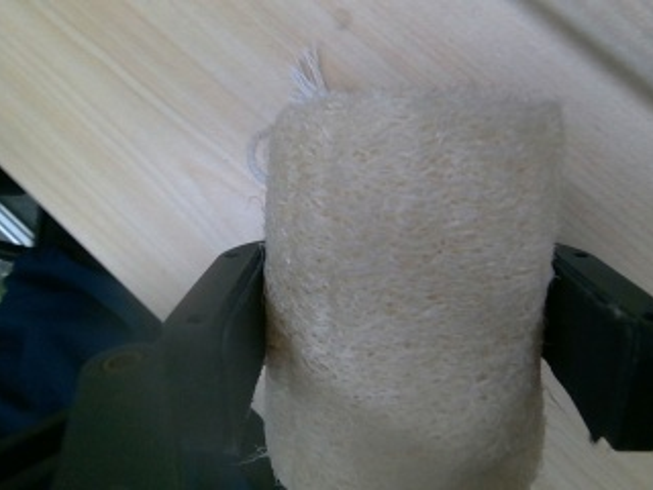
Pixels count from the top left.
Of the spot at pixel (96, 192) and the spot at pixel (521, 152), is the latter farther from the camera?
Answer: No.
So how far away from us is the spot at pixel (156, 21) in this picture? (Unit: inches) Digits only.
Answer: 6.6
Camera distance of the spot at pixel (225, 419)? (Unit: inches) Digits only.
Answer: 2.8
